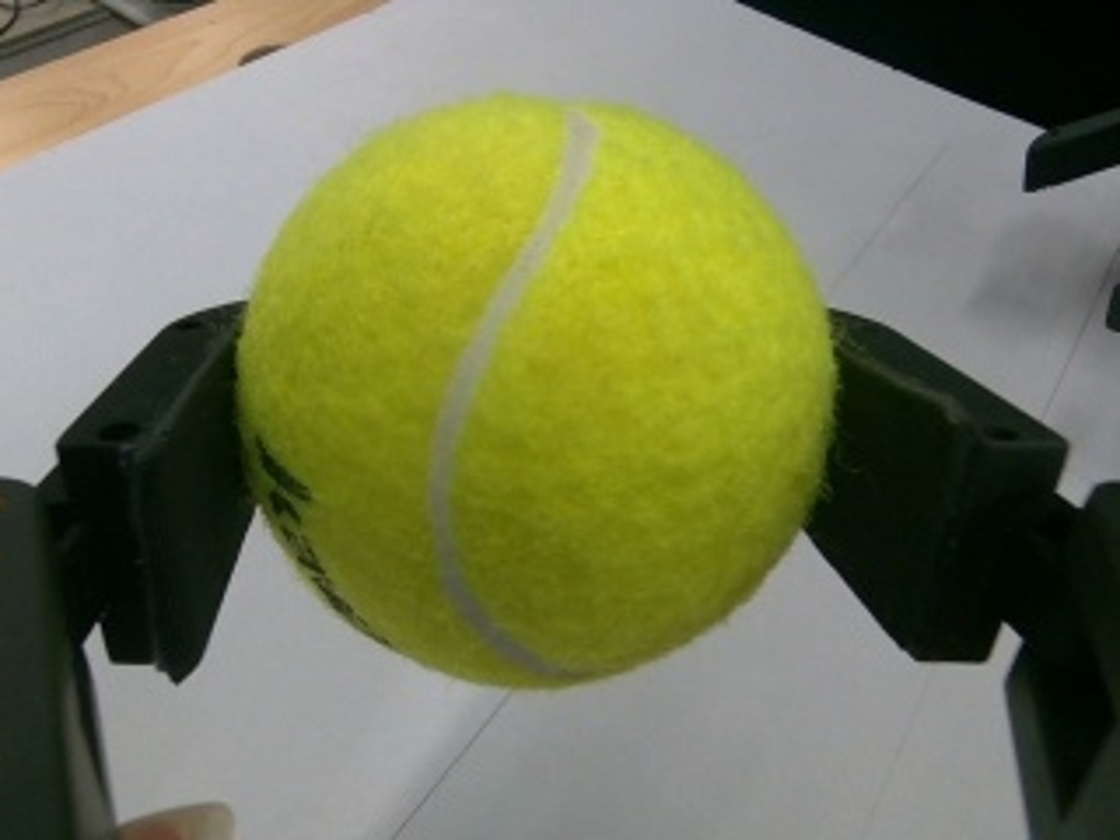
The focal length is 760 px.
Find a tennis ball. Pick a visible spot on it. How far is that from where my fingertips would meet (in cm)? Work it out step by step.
Where the fingertips would meet: at (502, 387), depth ≈ 10.8 cm
Tennis ball: at (537, 362), depth ≈ 5.6 cm
Ahead = object depth - fingertip depth = 5.6 - 10.8 = -5.2 cm
Right of the fingertips ≈ 0.0 cm
Down from the fingertips ≈ 0.0 cm
Total distance = √(ahead² + right² + down²) = √((-5.2)² + 0.0² + 0.0²) = 5.2 cm
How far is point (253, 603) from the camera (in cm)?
21.6
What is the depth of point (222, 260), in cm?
30.0
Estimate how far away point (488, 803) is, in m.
0.19
